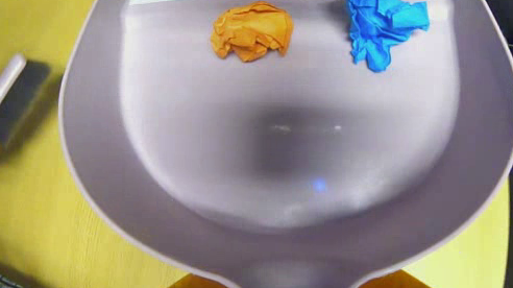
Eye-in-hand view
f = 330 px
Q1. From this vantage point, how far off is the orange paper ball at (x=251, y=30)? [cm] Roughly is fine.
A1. The orange paper ball at (x=251, y=30) sits about 16 cm away.

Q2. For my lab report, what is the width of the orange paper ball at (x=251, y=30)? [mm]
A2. Something like 45 mm.

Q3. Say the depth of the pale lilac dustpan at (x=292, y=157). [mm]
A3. The camera is 160 mm from the pale lilac dustpan at (x=292, y=157).

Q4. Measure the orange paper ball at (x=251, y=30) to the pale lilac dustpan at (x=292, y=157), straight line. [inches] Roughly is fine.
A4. Looks like 3 in.

